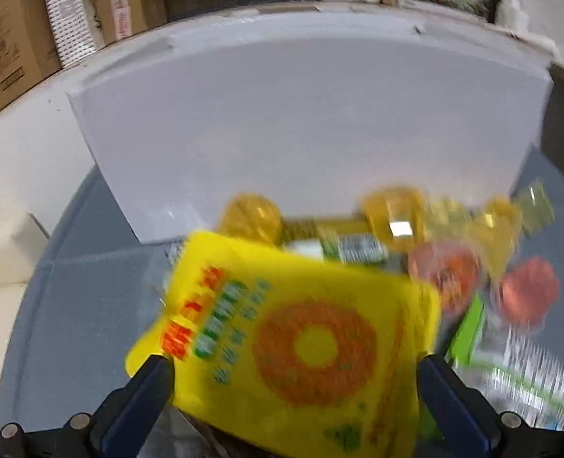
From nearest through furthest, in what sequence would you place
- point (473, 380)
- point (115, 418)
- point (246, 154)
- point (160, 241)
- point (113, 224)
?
point (115, 418)
point (473, 380)
point (246, 154)
point (160, 241)
point (113, 224)

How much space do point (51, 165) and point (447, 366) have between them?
69.8cm

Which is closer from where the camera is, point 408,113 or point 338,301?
point 338,301

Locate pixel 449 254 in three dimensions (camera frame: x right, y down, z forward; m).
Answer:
(0.078, 0.010, 0.123)

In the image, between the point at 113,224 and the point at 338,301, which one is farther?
the point at 113,224

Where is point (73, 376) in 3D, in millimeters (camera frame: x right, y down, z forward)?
(-129, 83, 131)

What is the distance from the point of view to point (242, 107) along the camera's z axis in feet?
0.446

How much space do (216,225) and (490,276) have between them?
0.172 meters

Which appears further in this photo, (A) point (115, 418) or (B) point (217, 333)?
(B) point (217, 333)

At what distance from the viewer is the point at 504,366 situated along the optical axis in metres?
0.099

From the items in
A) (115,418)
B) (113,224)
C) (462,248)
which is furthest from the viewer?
(113,224)

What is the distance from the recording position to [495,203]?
0.158m

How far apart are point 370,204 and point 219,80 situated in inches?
4.18

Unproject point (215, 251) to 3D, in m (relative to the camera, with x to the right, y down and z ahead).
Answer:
(-0.031, 0.010, 0.138)

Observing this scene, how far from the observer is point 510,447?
0.134 ft

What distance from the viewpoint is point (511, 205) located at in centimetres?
15.4

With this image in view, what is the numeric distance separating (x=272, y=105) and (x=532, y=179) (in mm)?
277

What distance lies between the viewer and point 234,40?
0.369 ft

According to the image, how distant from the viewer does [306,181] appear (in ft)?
0.563

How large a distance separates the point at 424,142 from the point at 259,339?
0.452ft

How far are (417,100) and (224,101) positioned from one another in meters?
0.097

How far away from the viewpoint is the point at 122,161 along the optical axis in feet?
0.493

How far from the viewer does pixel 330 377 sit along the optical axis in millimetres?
98
